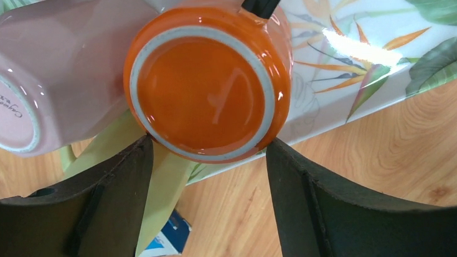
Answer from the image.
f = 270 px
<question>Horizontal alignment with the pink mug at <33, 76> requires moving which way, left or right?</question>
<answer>Left.</answer>
